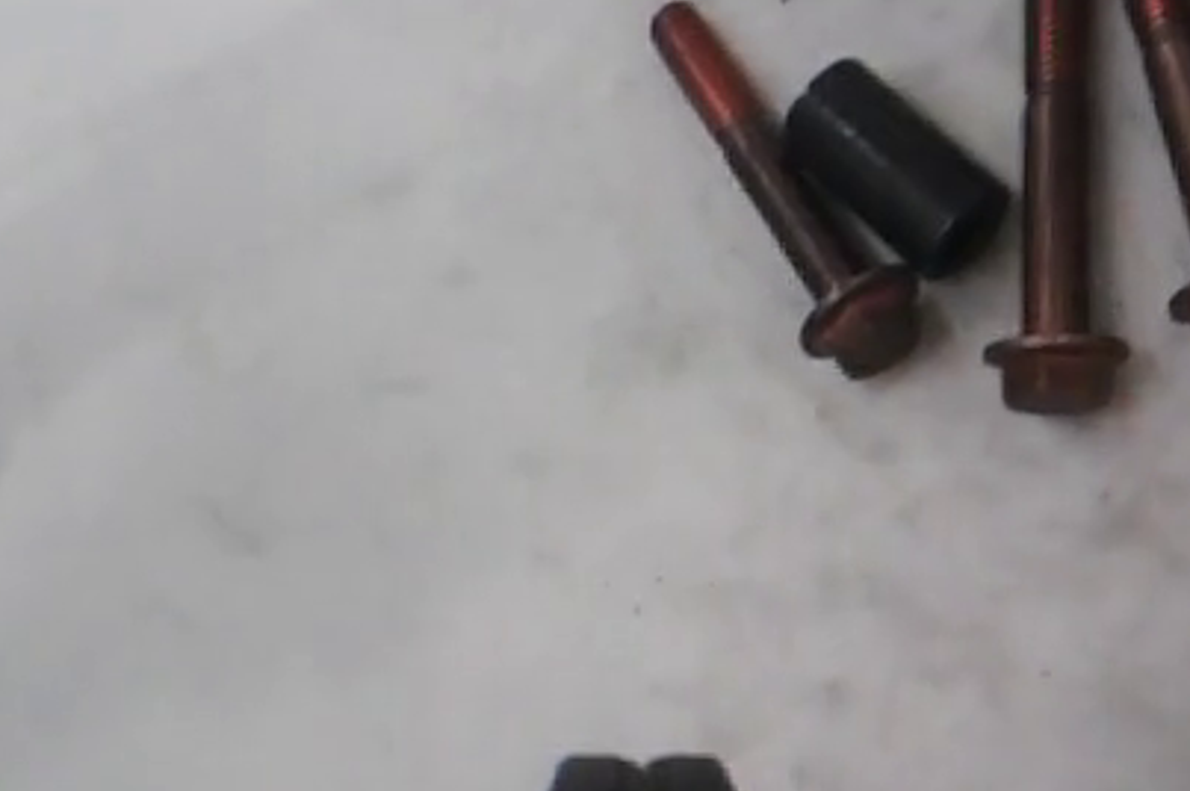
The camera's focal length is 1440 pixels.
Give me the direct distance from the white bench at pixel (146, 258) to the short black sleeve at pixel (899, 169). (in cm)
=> 17.0 cm
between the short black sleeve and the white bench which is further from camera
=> the white bench
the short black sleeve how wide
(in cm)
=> 1.7 cm
